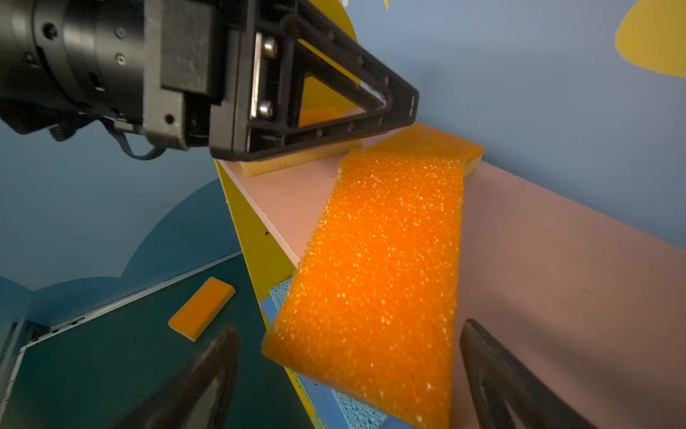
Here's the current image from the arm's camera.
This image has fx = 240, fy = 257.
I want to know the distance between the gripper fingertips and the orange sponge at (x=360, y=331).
I estimate 0.4 inches.
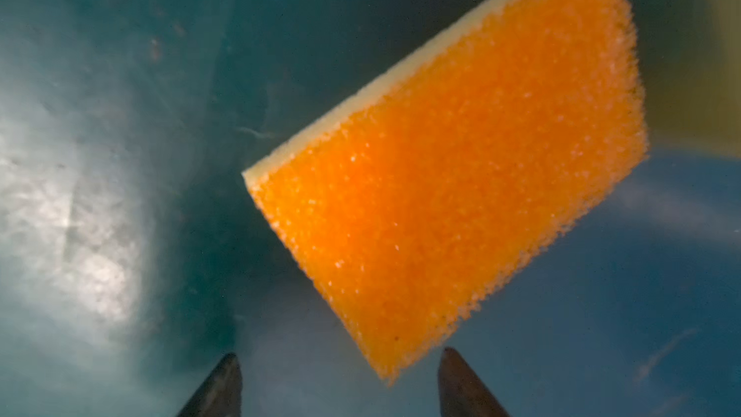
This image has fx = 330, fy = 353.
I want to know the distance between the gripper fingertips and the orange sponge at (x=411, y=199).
I estimate 2.0 inches.
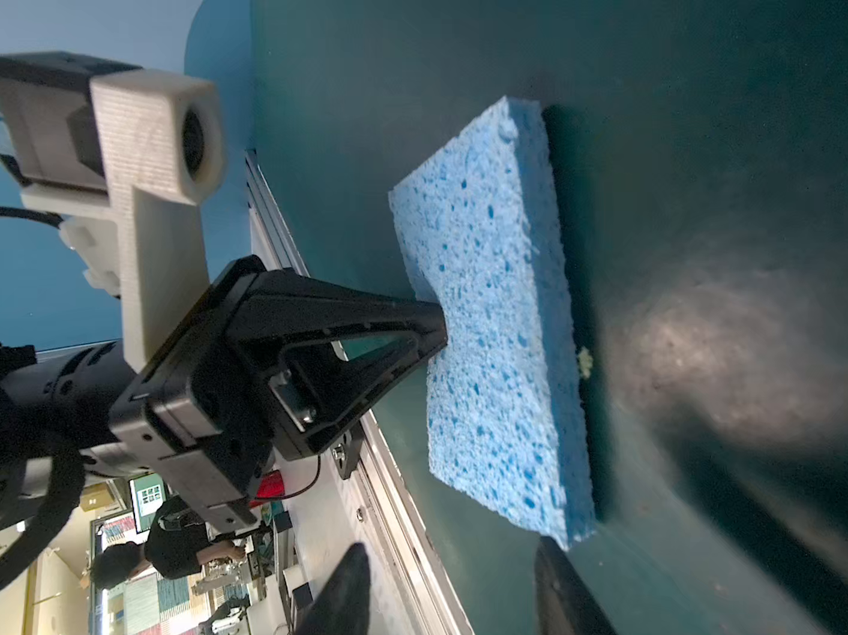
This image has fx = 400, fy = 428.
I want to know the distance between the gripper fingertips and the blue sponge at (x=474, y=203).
I estimate 3.7 inches.
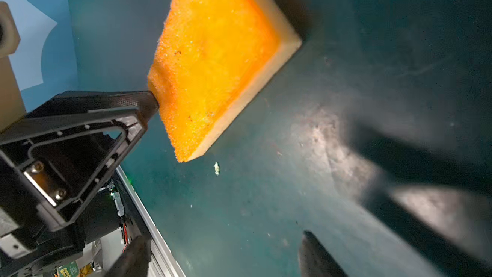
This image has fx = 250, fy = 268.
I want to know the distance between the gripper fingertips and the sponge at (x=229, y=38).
I estimate 3.1 inches.
